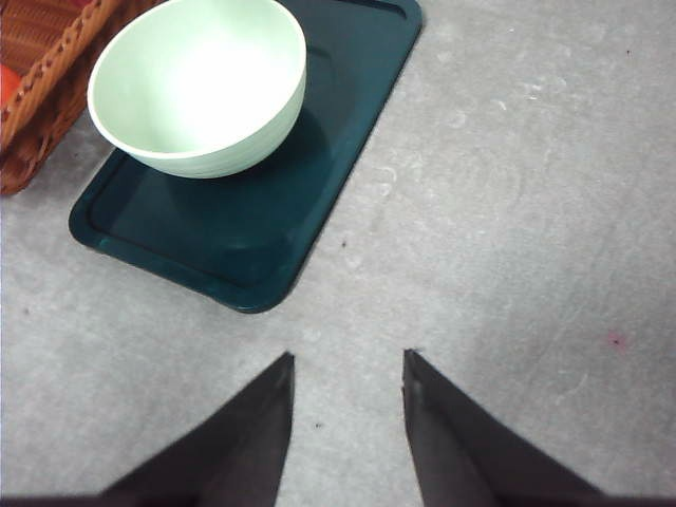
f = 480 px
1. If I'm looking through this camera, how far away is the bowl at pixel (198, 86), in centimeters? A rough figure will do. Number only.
34
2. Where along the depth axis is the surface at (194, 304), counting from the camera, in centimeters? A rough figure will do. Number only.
29
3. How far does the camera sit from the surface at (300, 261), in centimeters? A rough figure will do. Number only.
29
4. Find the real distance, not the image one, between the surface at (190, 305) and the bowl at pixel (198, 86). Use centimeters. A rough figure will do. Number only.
16
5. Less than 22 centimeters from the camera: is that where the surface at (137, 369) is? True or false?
False.
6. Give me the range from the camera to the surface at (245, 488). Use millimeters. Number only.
81
